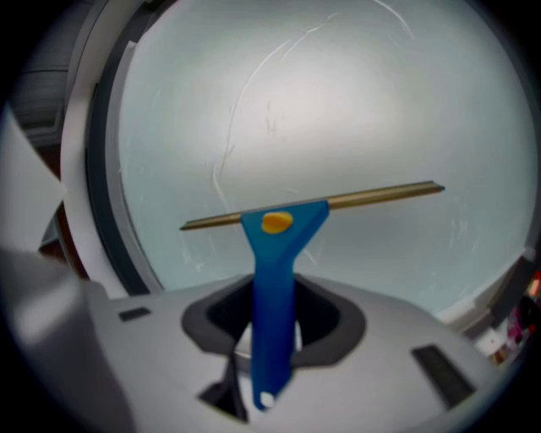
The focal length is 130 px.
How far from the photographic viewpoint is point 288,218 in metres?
0.108

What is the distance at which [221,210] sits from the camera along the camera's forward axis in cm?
16.7

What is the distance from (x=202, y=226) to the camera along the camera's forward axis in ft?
0.612

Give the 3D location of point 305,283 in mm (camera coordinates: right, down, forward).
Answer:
(22, 48, 78)

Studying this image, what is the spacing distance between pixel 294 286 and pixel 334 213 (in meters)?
0.084

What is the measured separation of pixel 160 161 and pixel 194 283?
27.9 centimetres

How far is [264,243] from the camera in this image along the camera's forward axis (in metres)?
0.102

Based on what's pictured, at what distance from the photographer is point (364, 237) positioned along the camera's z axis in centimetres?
12.5

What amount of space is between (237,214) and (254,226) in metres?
0.055

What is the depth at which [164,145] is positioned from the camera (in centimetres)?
16.8

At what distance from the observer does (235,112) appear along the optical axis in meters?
0.124

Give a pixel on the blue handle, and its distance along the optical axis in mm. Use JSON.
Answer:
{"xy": [273, 296], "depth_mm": 77}

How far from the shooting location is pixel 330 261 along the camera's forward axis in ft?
0.475

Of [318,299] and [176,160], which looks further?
[176,160]

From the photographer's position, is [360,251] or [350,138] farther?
[360,251]

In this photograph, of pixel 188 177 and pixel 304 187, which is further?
pixel 188 177

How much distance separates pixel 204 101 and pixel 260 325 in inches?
9.97

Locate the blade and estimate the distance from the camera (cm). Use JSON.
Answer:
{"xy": [338, 199], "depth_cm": 12.2}

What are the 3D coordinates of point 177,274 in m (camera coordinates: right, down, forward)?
(-0.261, 0.167, 0.277)
